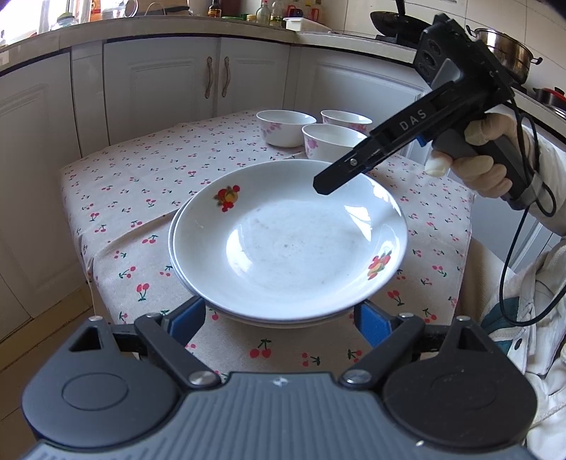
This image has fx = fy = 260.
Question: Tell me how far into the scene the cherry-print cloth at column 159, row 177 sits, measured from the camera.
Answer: Maybe 33.6 cm.

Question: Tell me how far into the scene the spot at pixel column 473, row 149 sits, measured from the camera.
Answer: Maybe 16.7 cm.

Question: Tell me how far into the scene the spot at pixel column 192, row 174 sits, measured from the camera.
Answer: Maybe 34.8 cm.

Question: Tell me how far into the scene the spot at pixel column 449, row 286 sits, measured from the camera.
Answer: Maybe 22.5 cm.

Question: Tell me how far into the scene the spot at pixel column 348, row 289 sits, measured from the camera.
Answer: Maybe 16.1 cm.

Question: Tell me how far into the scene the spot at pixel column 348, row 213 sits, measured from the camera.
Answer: Maybe 22.1 cm.

